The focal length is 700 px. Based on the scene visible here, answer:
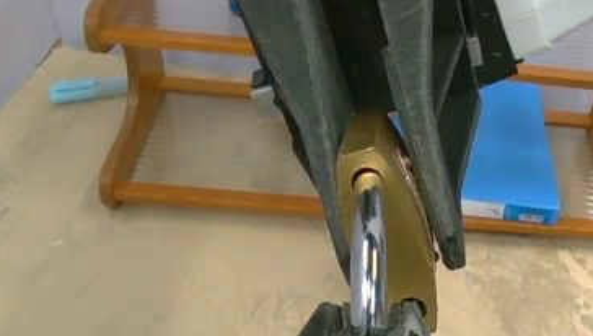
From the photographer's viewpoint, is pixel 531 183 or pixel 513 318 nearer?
pixel 513 318

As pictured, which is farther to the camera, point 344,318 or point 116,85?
point 116,85

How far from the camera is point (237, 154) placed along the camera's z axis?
2.374 feet

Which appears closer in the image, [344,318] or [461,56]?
[344,318]

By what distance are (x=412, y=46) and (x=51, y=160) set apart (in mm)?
603

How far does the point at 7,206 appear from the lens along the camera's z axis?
0.67 metres

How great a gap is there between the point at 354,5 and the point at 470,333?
0.42 metres

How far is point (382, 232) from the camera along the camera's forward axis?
0.439ft

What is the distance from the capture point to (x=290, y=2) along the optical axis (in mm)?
185

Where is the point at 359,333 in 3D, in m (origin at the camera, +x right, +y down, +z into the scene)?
(0.011, 0.028, 0.119)

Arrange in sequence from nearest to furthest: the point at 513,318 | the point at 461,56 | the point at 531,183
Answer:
1. the point at 461,56
2. the point at 513,318
3. the point at 531,183

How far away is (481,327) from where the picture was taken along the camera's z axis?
56.3 centimetres

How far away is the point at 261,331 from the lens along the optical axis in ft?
1.85

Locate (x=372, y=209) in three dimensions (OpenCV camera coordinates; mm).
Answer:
(15, 8, 139)

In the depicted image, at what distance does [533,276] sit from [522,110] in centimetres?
20.4

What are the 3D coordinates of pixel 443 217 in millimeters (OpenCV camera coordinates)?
(37, 12, 170)

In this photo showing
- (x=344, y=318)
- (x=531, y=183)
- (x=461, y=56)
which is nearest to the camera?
(x=344, y=318)

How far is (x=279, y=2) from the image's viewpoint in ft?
0.61

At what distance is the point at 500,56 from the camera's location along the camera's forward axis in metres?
0.31

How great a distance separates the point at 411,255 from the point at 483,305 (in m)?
0.45

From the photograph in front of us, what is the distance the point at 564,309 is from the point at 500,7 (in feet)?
1.21

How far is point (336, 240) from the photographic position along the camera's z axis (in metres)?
0.18

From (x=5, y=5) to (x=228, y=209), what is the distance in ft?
1.10
